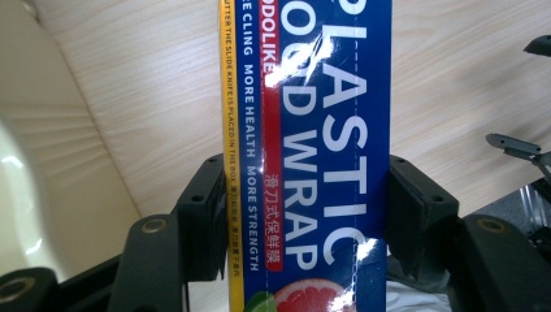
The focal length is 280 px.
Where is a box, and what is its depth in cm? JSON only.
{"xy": [304, 48], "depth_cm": 8.4}
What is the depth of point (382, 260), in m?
0.091
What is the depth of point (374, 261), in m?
0.090
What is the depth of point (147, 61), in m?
0.262
